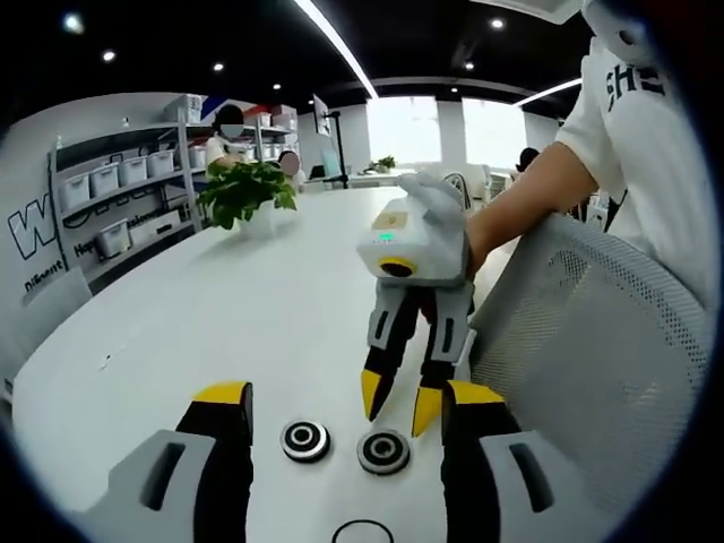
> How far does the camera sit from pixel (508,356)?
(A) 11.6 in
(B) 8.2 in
B
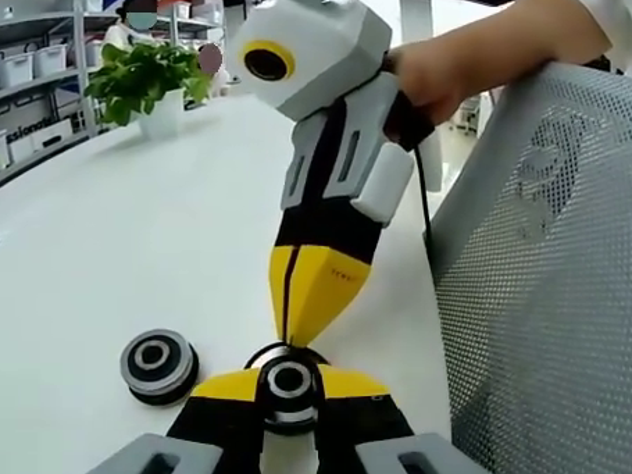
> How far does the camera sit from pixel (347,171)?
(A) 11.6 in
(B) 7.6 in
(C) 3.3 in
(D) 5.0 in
D
